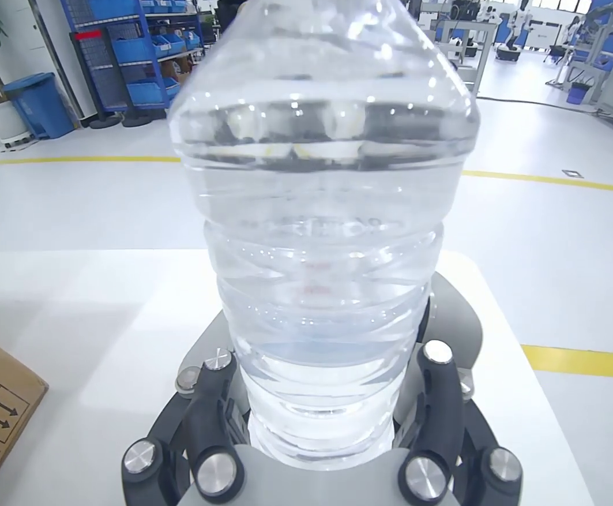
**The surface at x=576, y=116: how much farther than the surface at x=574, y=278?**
1.885 metres

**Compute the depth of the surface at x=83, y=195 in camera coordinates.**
1.787 metres

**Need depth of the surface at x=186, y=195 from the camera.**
1.749 metres

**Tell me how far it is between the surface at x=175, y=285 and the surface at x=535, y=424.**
0.357 metres

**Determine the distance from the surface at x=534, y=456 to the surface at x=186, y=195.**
1.873 metres

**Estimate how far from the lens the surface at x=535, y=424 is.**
0.188 metres

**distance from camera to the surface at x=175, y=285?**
0.317 metres

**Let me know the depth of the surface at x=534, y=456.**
0.172 metres

